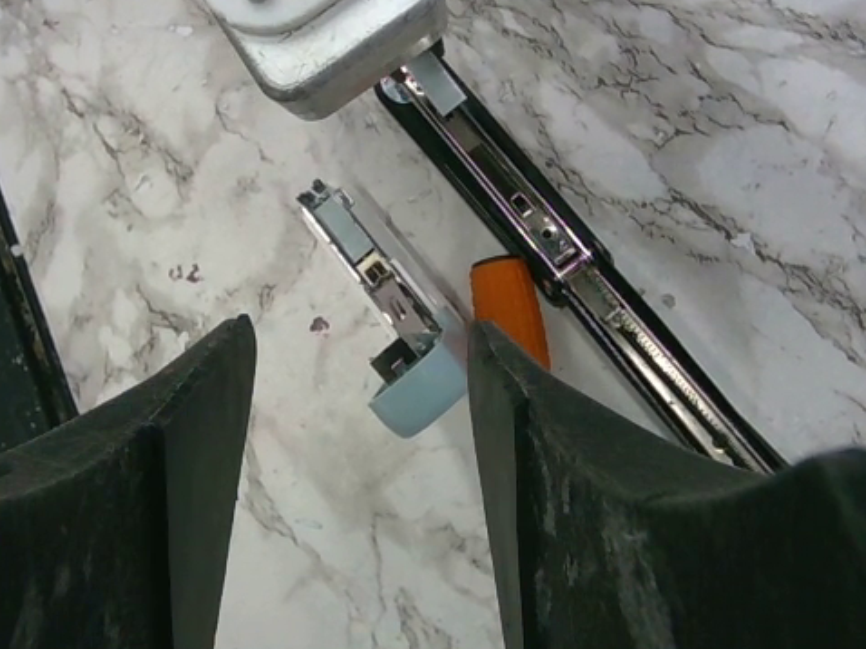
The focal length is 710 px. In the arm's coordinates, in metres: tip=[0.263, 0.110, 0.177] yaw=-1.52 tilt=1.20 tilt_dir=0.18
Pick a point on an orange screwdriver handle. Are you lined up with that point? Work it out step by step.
Orange screwdriver handle: at (506, 300)
Going straight down, the gripper lands at: (429, 373)
Gap right in the picture ~ 0.008 m
Gap up in the picture ~ 0.039 m
Picture right, in the arm's axes = (cos(yaw), sin(yaw)) = (cos(-1.52), sin(-1.52)) = (0.051, -0.999)
Picture up, in the arm's axes = (-sin(yaw), cos(yaw)) = (0.999, 0.051)
Move = gap right * picture right + gap up * picture up = 0.008 * (0.051, -0.999) + 0.039 * (0.999, 0.051) = (0.039, -0.006) m
New position = tip + move = (0.263, 0.110) + (0.039, -0.006) = (0.302, 0.104) m
Length of the move = sqrt(0.039**2 + (-0.006)**2) = 0.039 m
Lined up (within 0.02 m)? 0.039 >= 0.02, so no
